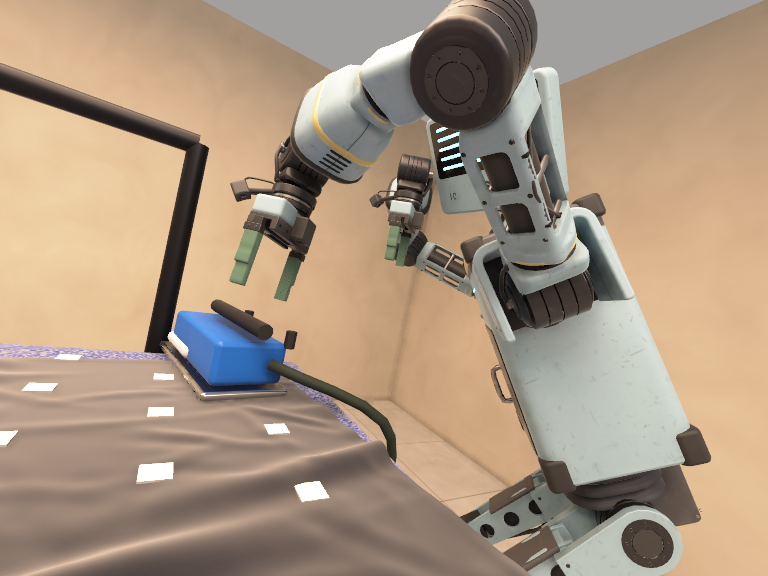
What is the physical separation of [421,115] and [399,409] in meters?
3.05

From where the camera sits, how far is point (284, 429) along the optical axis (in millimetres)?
402

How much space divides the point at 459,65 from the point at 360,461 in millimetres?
377

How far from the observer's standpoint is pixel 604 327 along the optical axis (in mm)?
579

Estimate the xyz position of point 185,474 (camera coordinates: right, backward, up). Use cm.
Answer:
(-16.4, -28.9, -15.4)

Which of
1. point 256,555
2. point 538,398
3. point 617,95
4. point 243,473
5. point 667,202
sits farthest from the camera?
point 617,95

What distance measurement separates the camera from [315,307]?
9.346 feet

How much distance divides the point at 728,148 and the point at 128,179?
313.9 centimetres

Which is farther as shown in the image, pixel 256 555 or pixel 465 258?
pixel 465 258

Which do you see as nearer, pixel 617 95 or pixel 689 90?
pixel 689 90

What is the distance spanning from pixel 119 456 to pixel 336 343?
2710mm

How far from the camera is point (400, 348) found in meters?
3.32

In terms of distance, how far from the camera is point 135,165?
2.16m

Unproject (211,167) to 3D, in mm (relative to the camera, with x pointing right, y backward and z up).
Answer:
(-1165, -2366, 814)

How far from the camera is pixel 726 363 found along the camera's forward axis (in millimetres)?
1425

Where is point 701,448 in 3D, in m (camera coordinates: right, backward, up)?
(0.488, -0.538, -0.246)

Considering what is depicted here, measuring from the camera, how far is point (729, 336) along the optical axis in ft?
4.70

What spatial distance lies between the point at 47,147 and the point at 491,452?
3.19 metres

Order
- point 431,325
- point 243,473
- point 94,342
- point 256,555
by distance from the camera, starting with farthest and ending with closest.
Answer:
point 431,325 → point 94,342 → point 243,473 → point 256,555

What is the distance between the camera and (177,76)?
2216 mm

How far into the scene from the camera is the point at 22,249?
6.369ft

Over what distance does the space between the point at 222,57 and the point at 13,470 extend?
278.2 cm

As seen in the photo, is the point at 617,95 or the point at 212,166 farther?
the point at 212,166
